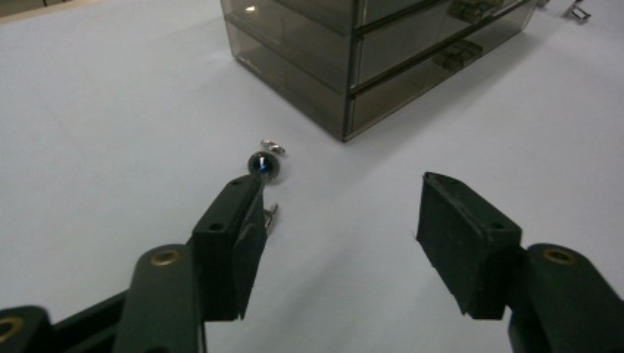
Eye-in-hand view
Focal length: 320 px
Estimate the distance from the camera to the surface at 193,211.
A: 33.9 centimeters
B: 17.1 centimeters

B

Would you say the surface at 2,197 sits under 10 centimeters away from the camera?
A: Yes
B: No

B

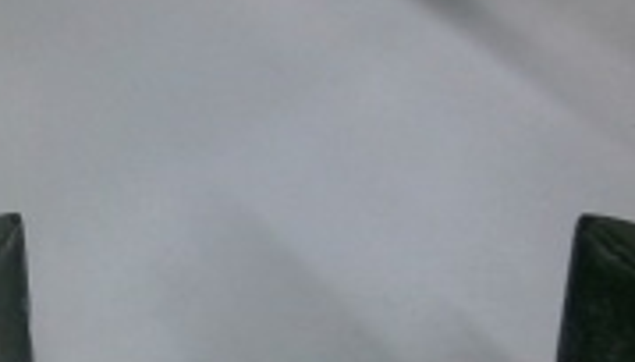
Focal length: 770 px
Estimate the distance from the camera to the surface at 225,296.
A: 72.3 centimeters
B: 24.3 centimeters
C: 41.9 centimeters
D: 14.1 centimeters

D

Would you say the surface at 324,86 sits under 7.4 centimeters away from the camera?
A: Yes
B: No

B

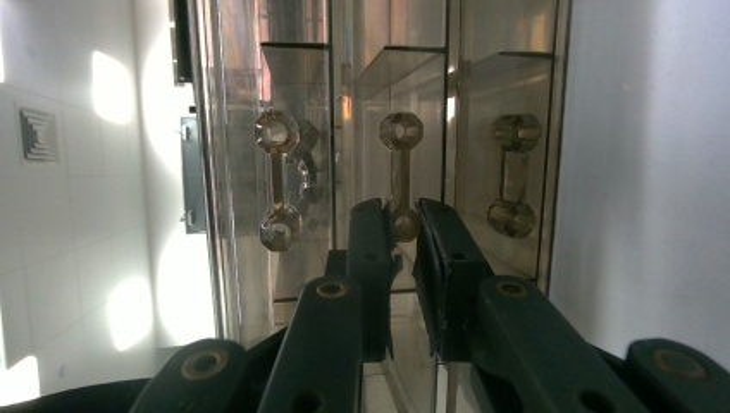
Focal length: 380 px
Estimate the distance from the camera to the surface at 162,133.
A: 440.7 centimeters
B: 290.2 centimeters

B

Would you say the surface at 97,42 sits under 100 centimeters away from the camera?
A: No
B: Yes

A

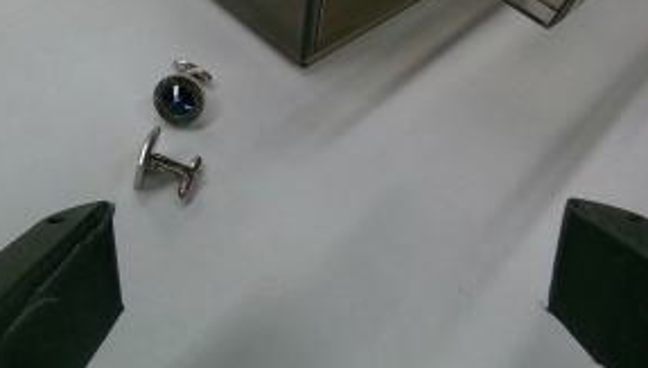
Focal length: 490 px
Estimate the distance from the camera to the surface at 527,206.
A: 33.9 centimeters
B: 17.9 centimeters
C: 64.3 centimeters

B

Would you say the surface at 251,276 sits under 8 centimeters away from the camera?
A: No
B: Yes

A

